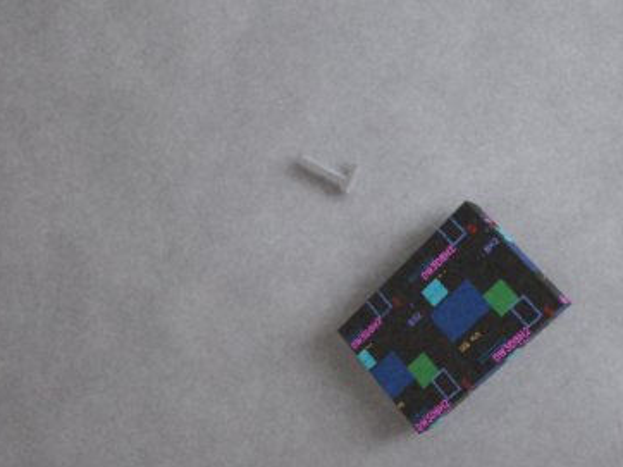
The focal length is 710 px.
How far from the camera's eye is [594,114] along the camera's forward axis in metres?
0.343

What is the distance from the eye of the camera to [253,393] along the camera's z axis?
0.429 meters

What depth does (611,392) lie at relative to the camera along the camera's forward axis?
1.075 ft

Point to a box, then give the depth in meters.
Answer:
[451,316], 0.348 meters

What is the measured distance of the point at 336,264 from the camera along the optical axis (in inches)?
16.03

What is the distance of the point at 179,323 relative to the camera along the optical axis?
1.513 ft

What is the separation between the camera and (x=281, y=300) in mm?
424

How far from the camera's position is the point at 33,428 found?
20.58 inches

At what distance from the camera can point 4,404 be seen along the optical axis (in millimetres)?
540

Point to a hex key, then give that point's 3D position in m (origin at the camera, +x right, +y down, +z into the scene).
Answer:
(333, 174), at (0.012, -0.033, 0.405)
